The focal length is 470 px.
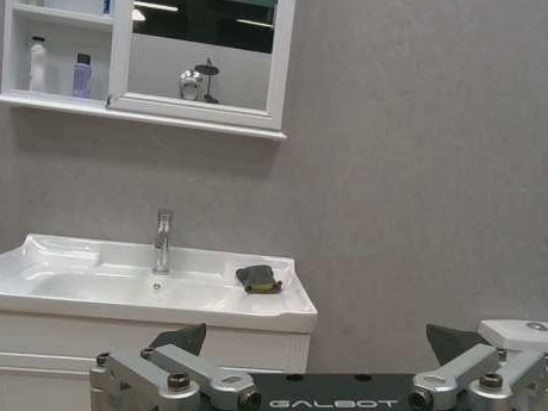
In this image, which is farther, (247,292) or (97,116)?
(97,116)

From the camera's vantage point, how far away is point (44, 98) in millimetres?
1242

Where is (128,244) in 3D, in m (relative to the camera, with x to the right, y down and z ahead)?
(-0.418, 0.114, 1.356)

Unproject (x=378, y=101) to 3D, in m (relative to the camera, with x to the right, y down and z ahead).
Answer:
(0.309, -0.306, 1.381)

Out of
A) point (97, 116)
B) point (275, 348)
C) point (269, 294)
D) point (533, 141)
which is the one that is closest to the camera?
point (275, 348)

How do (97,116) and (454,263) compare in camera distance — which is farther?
(454,263)

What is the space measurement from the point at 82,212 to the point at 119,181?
5.43 inches

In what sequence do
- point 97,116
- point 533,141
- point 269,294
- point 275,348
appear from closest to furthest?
1. point 275,348
2. point 269,294
3. point 97,116
4. point 533,141

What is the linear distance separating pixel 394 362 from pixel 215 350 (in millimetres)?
747

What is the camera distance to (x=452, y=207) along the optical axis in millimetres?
1427

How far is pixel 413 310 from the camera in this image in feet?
4.76

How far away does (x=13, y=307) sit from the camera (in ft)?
3.02

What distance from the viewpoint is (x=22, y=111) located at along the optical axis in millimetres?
1310

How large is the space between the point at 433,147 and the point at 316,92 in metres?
0.39

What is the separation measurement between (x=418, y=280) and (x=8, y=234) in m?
1.22

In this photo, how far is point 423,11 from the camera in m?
1.36

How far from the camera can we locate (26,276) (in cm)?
116.7

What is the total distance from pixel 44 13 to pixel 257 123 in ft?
1.97

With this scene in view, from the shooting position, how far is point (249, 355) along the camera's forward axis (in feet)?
3.19

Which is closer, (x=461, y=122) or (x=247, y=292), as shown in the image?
(x=247, y=292)

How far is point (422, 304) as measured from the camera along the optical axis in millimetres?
1451

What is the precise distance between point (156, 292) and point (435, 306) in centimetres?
85.8

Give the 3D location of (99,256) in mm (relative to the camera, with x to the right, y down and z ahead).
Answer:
(-491, 146, 1331)
